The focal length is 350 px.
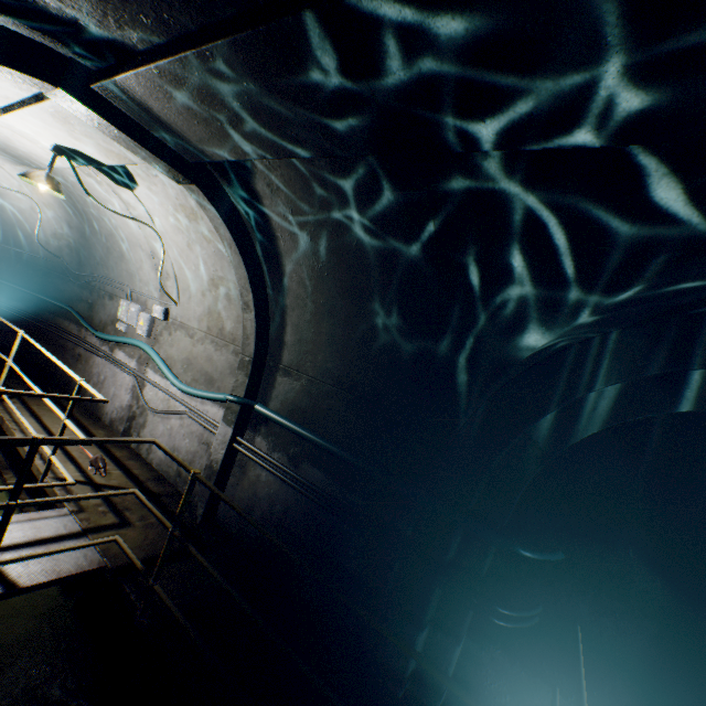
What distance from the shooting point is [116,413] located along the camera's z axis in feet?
20.9

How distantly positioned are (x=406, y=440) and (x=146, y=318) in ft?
16.6

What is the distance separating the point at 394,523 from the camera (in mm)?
3438

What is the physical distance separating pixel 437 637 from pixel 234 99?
4.37m

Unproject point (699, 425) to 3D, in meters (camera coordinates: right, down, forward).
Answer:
(2.74, 0.57, 2.79)

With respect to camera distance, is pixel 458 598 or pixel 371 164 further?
pixel 458 598

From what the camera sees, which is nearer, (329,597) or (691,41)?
(691,41)

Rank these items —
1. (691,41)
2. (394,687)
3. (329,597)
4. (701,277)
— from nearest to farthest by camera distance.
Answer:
(691,41) < (701,277) < (394,687) < (329,597)

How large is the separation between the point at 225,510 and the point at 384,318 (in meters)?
3.30

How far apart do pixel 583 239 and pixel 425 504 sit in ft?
7.89

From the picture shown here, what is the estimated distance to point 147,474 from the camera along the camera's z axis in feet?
17.0

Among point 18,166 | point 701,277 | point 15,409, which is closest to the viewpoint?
point 701,277

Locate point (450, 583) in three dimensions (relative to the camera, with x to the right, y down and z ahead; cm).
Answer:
(88, 206, 316)

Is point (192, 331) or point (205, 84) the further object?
point (192, 331)

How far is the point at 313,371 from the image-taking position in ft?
13.7

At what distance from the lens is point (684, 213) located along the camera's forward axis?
166cm

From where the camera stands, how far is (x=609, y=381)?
276cm

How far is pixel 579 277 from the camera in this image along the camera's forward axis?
218cm

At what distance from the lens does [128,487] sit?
15.4ft

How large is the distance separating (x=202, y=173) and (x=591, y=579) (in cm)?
490

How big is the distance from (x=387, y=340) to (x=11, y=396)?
6.90 metres

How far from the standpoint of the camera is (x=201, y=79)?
1.99m

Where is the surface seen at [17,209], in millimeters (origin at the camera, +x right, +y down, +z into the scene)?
(-7129, -3055, 7492)
